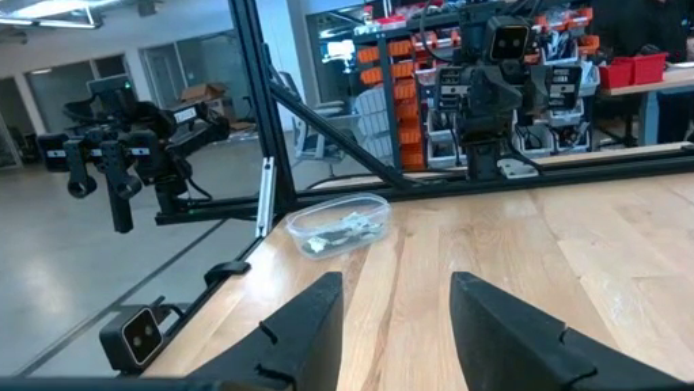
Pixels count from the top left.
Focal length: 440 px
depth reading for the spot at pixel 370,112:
266 cm.
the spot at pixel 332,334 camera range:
8 cm.
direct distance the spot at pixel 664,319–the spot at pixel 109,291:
277 cm.
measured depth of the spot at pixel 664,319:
35 cm.
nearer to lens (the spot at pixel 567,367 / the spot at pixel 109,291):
The spot at pixel 567,367.
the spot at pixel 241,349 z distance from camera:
7 cm.
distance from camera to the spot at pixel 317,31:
408 cm.
